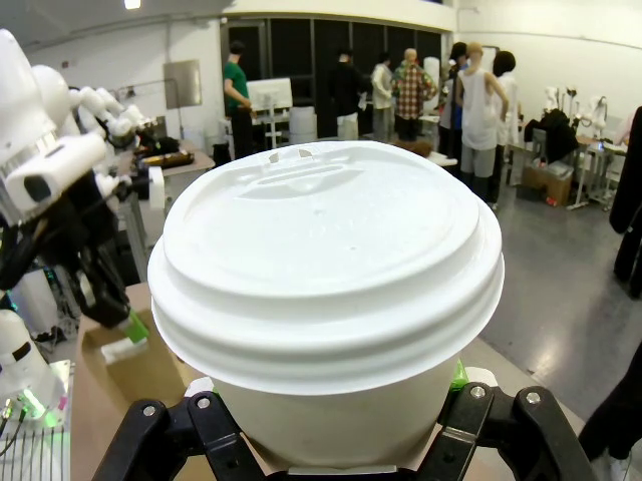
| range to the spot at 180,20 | 4.93 m |
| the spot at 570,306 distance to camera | 2.10 m |
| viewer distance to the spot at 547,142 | 3.51 m |
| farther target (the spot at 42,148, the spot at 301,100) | the spot at 301,100 |
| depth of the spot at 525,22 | 4.95 m |
